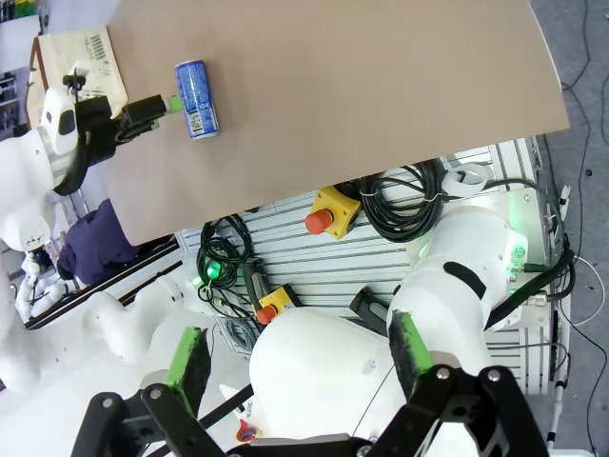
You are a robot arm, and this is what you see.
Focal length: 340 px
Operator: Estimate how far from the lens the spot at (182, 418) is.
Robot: 3 inches
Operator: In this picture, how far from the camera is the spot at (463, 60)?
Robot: 12 inches
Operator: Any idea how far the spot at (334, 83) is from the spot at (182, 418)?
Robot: 17 inches
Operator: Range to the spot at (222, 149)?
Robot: 24 inches
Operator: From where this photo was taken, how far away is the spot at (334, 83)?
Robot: 16 inches
